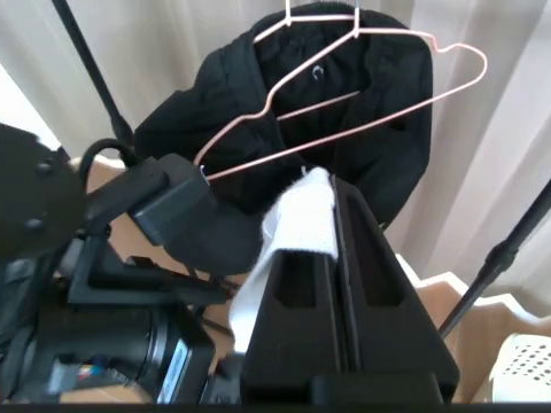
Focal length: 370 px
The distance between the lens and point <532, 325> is 128.4 centimeters.
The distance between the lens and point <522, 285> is 124.0 centimeters.
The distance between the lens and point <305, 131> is 56.8 centimeters.
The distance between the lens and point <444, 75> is 83.5 centimeters.
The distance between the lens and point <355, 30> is 42.1 centimeters.
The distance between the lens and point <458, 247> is 124.4 centimeters.
